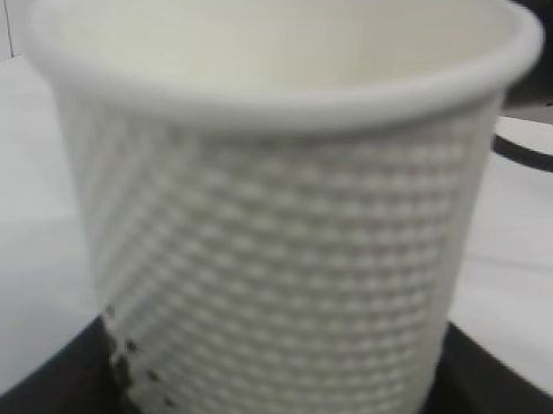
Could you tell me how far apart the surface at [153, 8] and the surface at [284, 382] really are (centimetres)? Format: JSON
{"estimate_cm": 7.0}
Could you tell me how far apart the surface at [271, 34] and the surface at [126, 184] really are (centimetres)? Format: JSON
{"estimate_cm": 6.8}
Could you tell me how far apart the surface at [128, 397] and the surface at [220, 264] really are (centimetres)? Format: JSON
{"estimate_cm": 3.7}
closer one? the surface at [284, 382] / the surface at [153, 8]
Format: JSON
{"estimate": "surface at [284, 382]"}
